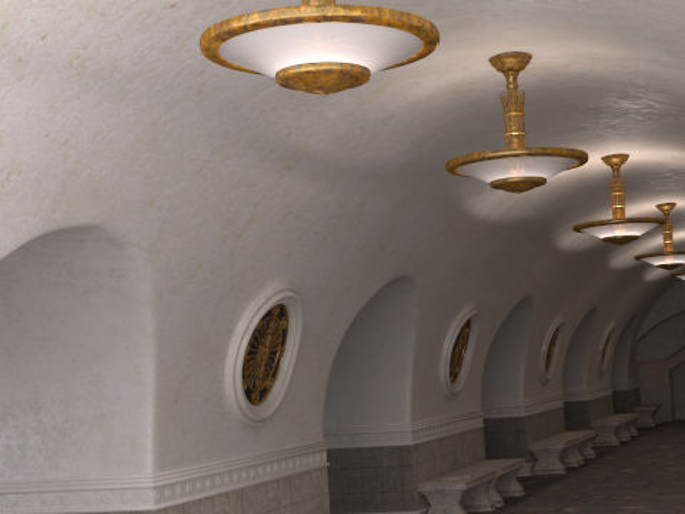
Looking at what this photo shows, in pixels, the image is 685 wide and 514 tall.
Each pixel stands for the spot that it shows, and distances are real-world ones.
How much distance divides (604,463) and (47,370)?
46.4ft

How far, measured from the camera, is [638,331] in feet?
105

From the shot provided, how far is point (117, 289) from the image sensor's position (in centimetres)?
883

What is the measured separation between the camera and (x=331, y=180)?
1019 centimetres

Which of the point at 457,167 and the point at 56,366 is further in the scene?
the point at 56,366

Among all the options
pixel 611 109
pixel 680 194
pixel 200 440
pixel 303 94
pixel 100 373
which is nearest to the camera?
pixel 303 94

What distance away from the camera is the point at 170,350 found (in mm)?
9339

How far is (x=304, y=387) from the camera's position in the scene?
38.7 ft

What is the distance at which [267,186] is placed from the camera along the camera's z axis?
9.40 m

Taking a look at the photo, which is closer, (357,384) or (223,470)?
(223,470)

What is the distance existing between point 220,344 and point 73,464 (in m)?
1.44

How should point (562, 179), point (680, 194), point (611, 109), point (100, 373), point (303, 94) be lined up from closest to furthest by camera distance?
point (303, 94)
point (100, 373)
point (611, 109)
point (562, 179)
point (680, 194)

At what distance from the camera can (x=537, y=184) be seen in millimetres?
8826

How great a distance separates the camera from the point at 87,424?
30.9 ft

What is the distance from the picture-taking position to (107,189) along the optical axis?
25.4ft

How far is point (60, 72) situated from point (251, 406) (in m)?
4.60

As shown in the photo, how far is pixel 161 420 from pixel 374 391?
5.88 m

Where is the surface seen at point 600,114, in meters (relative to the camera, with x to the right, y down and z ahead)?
(2.28, -1.26, 11.15)

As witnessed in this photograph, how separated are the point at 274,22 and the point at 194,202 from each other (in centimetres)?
376

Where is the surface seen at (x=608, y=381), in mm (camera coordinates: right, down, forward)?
(6129, 2867, 28697)

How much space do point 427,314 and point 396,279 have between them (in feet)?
4.11

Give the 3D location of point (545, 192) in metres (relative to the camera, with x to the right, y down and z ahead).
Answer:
(2.35, -0.76, 14.61)

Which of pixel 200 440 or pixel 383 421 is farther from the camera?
pixel 383 421
